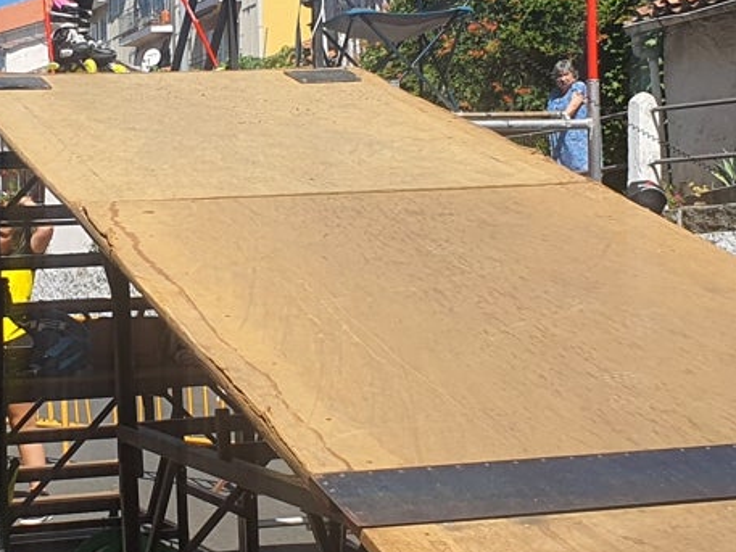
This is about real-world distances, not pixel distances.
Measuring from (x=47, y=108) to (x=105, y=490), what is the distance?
5.94m

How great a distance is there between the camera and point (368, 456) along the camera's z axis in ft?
9.62

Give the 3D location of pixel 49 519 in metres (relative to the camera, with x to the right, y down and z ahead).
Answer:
(-1.92, 1.46, 9.55)

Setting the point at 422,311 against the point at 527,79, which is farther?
the point at 527,79

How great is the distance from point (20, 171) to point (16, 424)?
1.13m

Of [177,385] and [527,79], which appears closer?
[177,385]

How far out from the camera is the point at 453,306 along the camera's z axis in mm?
3793

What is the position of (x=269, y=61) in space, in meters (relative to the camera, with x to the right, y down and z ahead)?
(-1.70, -3.70, 27.41)

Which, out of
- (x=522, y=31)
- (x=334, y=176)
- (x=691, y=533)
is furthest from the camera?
(x=522, y=31)

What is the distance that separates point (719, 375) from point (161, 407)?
9.77m

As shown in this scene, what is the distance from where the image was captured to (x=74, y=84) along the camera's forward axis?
599 centimetres

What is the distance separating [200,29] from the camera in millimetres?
8125

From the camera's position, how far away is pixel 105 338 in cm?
679

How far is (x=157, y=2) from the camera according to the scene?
34819 millimetres

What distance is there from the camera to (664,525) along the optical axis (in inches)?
112

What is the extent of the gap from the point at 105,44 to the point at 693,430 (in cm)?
531

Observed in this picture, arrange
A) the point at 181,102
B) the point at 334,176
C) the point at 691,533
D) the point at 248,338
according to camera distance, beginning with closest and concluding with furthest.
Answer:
the point at 691,533 → the point at 248,338 → the point at 334,176 → the point at 181,102

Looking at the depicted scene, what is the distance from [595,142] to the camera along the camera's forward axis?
25.5ft

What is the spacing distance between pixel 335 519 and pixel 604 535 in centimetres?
53

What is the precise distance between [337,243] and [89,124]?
4.76ft

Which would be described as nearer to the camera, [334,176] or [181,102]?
[334,176]

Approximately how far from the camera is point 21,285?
8132 millimetres

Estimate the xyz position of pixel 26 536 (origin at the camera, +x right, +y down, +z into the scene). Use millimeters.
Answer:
(-1904, 1453, 8841)
